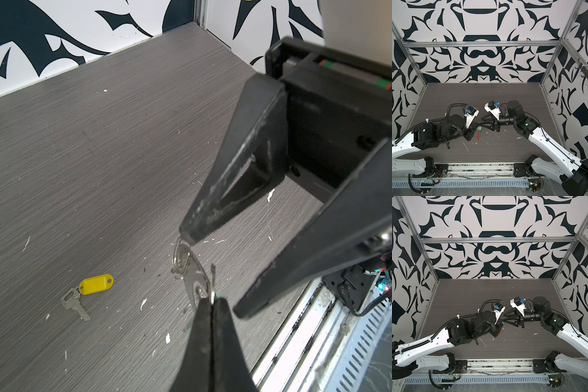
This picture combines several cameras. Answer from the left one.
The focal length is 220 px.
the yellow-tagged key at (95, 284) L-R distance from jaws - left by 177mm
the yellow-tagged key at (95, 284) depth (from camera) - 343mm
